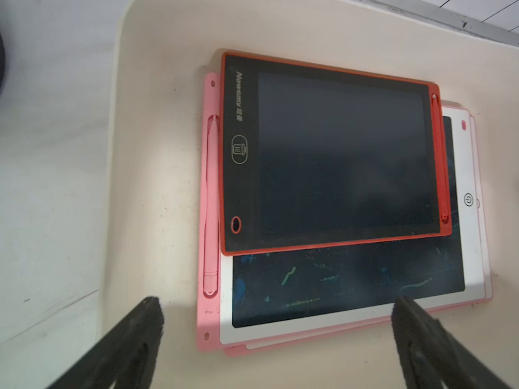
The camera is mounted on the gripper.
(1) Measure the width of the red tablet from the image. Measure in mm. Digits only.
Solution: 143
